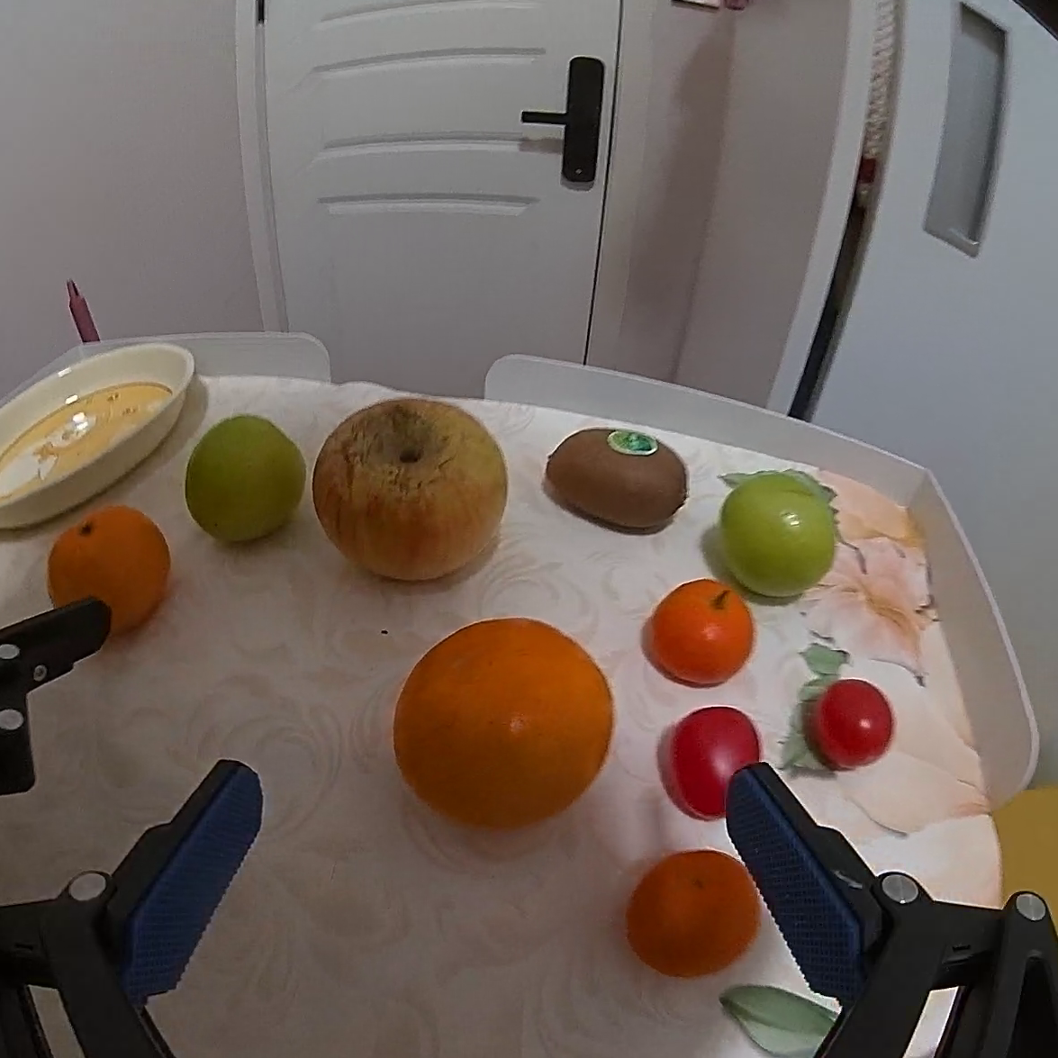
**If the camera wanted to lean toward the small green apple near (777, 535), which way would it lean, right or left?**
Right.

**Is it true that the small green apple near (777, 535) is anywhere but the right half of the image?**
No.

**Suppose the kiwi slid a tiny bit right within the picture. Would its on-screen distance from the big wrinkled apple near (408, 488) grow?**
Yes.

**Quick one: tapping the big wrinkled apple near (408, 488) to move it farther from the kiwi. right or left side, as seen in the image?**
Right.

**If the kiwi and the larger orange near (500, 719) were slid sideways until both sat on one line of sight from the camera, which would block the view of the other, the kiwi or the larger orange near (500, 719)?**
The larger orange.

